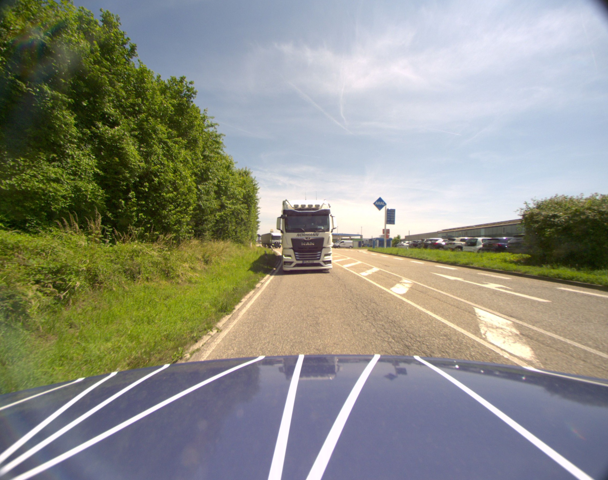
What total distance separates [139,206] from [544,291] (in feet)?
43.0

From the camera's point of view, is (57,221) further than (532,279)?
No

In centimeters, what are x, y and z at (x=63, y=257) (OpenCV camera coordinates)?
(-466, 34, 428)

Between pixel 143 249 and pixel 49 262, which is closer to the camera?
pixel 49 262

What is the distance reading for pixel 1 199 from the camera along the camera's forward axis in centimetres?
475

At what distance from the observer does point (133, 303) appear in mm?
5255

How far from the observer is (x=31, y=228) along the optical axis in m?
5.10

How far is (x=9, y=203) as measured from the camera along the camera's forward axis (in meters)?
4.83

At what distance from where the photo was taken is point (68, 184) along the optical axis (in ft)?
18.6

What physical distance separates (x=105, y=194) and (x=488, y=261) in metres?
18.2

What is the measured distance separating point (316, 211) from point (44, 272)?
32.8 feet

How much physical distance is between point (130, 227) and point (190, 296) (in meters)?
3.05

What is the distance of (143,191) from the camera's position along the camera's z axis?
7224 mm

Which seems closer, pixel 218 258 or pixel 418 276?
pixel 418 276

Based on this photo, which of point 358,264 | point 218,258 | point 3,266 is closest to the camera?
point 3,266

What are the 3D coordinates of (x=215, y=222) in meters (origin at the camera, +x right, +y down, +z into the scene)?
(-6.18, -1.21, 15.58)

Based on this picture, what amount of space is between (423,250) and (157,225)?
82.5ft

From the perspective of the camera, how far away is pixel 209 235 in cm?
1370

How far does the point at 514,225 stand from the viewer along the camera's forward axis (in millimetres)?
31897

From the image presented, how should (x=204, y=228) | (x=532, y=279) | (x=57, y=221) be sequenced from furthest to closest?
(x=204, y=228), (x=532, y=279), (x=57, y=221)

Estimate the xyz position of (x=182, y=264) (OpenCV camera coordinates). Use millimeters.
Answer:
(-4810, 982, 8824)

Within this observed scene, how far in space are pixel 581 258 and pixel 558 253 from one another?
102 centimetres

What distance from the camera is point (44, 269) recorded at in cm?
426
